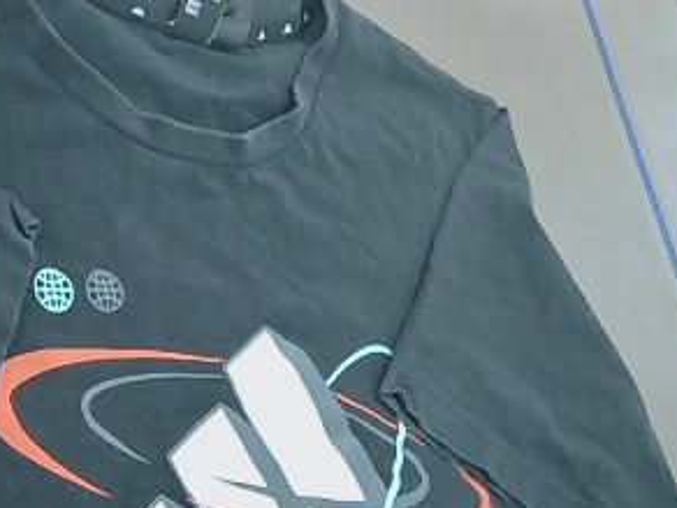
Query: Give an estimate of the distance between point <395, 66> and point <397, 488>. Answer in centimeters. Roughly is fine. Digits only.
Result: 24
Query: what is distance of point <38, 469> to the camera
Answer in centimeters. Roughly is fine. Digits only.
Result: 37
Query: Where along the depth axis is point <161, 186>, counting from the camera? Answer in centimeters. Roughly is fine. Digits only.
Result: 46
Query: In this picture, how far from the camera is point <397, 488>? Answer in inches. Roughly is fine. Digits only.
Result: 19
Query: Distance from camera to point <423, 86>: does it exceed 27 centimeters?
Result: Yes.
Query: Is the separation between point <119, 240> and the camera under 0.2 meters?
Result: No.
